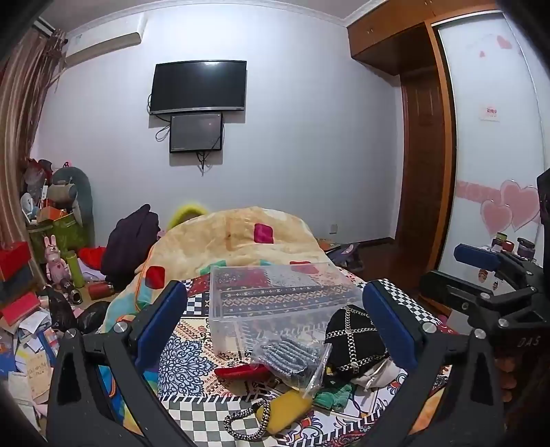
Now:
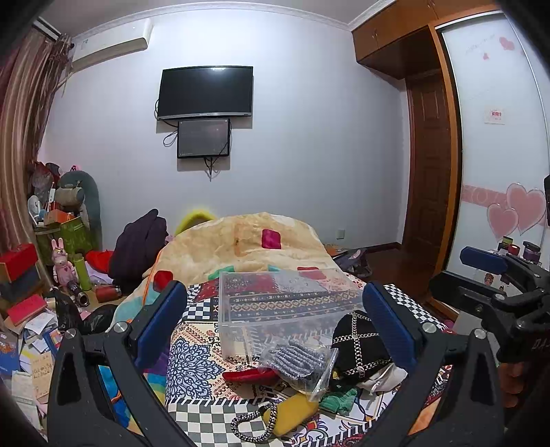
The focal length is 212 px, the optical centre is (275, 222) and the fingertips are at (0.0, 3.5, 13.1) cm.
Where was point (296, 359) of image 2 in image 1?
[289, 354]
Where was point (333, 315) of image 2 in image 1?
[326, 309]
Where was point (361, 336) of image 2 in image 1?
[355, 331]
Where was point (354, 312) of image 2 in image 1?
[347, 306]
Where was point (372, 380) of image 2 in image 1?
[366, 376]
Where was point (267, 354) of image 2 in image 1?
[259, 349]
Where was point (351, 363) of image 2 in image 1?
[344, 359]
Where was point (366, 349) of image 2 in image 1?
[360, 344]
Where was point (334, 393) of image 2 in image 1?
[328, 389]
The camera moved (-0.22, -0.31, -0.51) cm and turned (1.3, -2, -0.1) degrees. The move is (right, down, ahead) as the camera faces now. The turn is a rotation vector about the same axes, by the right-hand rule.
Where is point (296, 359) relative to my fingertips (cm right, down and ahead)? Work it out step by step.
In image 1: (289, 354)
Lens distortion: too large to triangulate
Depth by eye ≈ 21.6 cm
Right of the camera ≈ 2.6 cm
Down from the camera ≈ 16.6 cm
From the fingertips = (right, down, depth) − fingertips = (2.6, 16.6, 21.6) − (0.0, 3.5, 13.1) = (2.6, 13.1, 8.5) cm
Would closing now pinch that exact spot? no
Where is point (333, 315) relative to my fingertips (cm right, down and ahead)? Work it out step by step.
In image 1: (326, 309)
Lens distortion: small
With the camera's turn undone = (326, 309) rotated by (-1.3, 2, 0.1) degrees = (334, 316)
Parallax in x = 334 − 333 = 1 px, too small to triangulate
Depth by eye ≈ 28.6 cm
Right of the camera ≈ 8.8 cm
Down from the camera ≈ 13.9 cm
From the fingertips = (right, down, depth) − fingertips = (8.8, 13.9, 28.6) − (0.0, 3.5, 13.1) = (8.8, 10.4, 15.5) cm
Would closing now pinch that exact spot? no
